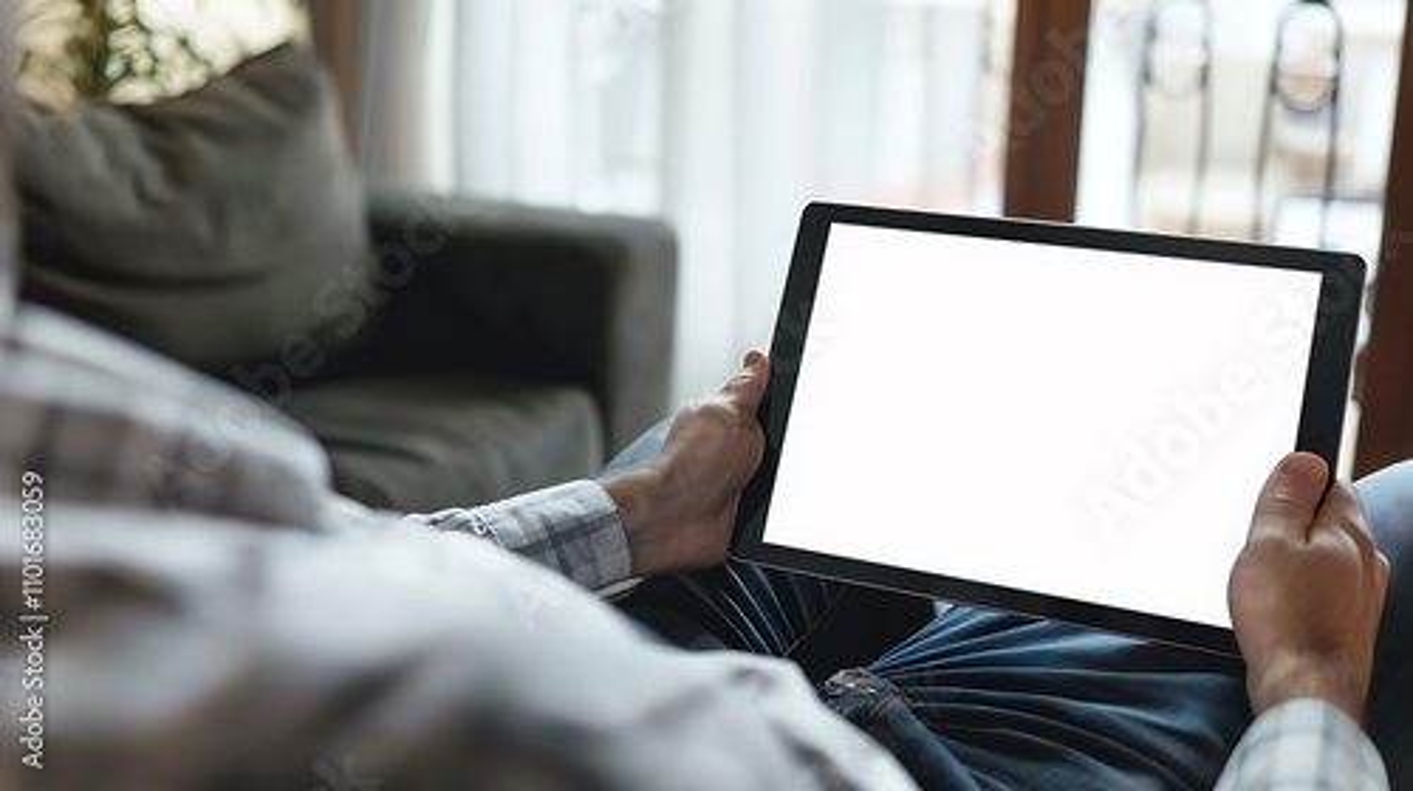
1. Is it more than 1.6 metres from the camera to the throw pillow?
yes
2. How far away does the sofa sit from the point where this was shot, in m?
around 3.79 metres
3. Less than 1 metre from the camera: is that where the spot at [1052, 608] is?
no
